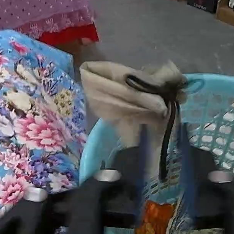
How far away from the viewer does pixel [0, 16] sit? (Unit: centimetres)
82.0 centimetres
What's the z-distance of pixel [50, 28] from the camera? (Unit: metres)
0.961 metres
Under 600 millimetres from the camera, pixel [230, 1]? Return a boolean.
false
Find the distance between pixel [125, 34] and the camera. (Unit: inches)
55.9 inches
